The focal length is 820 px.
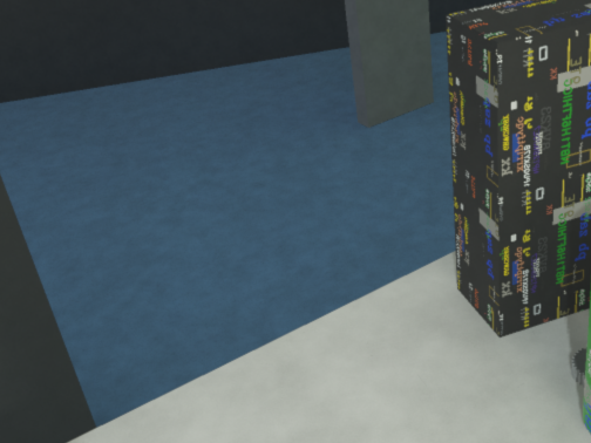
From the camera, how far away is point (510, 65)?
44.4 centimetres

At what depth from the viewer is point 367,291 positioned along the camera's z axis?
2180 millimetres

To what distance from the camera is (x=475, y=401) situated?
492 mm

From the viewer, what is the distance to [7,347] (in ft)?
5.201

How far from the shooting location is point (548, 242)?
51.2cm

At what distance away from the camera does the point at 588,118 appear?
476mm

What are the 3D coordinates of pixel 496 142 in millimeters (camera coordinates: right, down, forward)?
(116, -46, 467)

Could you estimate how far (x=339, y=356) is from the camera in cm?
54.7

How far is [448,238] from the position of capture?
7.691 ft

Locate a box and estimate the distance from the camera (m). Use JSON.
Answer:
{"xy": [579, 125], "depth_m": 0.477}
